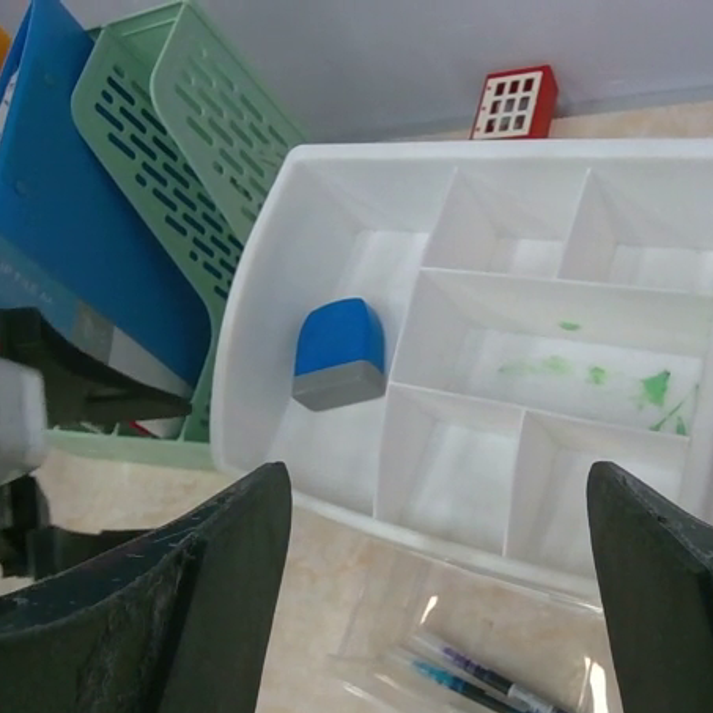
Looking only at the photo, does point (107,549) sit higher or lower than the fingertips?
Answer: lower
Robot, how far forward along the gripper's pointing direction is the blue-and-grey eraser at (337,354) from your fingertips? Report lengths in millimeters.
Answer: 147
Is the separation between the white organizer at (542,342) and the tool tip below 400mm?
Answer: yes
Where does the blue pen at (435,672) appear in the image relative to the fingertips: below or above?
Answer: below
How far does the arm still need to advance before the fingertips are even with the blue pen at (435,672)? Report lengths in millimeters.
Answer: 73
